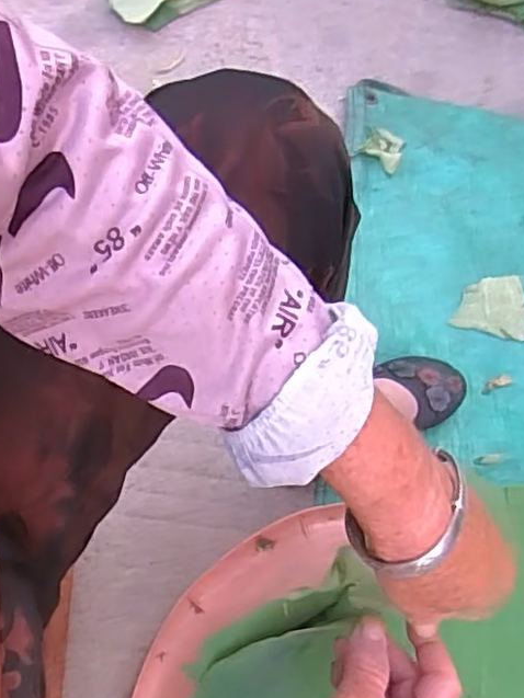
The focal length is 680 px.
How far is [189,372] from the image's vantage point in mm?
275

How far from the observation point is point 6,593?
1.018 ft

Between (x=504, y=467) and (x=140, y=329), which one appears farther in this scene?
(x=504, y=467)

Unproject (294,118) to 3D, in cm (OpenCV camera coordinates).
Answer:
(1.5, -10.6, 31.7)

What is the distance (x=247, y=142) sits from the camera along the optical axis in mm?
313

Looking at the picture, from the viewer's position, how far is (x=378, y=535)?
0.952ft

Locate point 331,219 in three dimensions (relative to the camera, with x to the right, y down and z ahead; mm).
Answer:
(35, -66, 349)

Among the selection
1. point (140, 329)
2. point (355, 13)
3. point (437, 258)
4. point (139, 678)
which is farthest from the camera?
point (355, 13)

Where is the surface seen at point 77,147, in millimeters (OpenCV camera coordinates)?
(-63, -68, 230)

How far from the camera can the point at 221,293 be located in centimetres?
25.3

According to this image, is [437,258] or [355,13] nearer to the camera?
[437,258]

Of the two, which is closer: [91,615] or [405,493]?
[405,493]

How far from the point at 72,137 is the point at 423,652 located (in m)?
0.32

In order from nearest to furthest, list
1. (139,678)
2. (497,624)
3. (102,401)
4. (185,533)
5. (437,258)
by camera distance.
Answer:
(102,401), (497,624), (139,678), (185,533), (437,258)

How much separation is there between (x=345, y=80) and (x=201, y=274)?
0.77m

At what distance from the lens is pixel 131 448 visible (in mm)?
386

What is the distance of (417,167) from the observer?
2.867ft

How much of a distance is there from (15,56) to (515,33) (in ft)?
3.12

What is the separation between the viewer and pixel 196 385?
10.83 inches

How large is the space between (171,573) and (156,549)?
0.092ft

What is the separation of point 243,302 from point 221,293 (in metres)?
0.01

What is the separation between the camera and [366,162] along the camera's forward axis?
0.86 metres

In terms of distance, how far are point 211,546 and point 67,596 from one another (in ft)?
0.48
